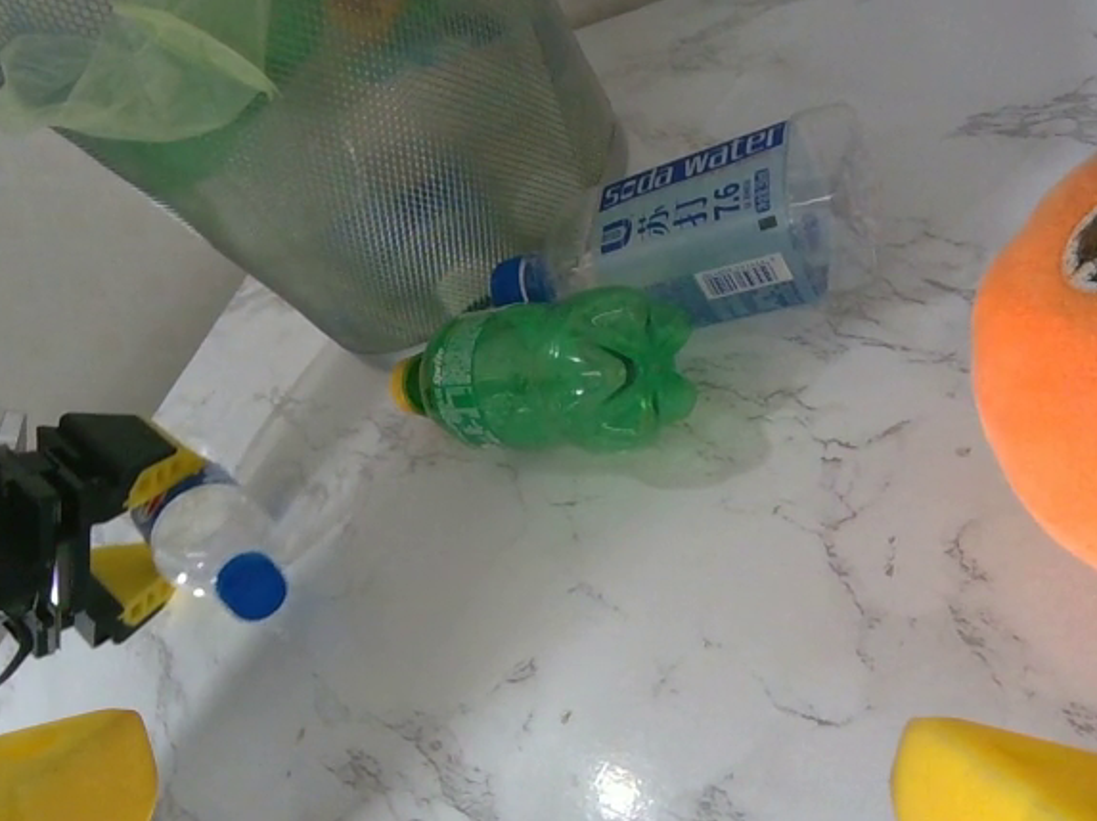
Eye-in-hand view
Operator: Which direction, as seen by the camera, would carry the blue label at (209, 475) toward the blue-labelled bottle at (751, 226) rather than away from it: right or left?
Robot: Right.
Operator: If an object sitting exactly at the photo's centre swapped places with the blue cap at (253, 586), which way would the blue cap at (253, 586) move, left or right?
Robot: Right.
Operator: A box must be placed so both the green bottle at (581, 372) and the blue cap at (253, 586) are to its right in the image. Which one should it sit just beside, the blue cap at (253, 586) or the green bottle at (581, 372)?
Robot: The blue cap.
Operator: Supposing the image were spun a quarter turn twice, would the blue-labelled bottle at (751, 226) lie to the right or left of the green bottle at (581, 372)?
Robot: Left.
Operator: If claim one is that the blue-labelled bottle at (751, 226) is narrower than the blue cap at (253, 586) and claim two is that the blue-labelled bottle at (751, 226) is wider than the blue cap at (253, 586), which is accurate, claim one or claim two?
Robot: Claim two.
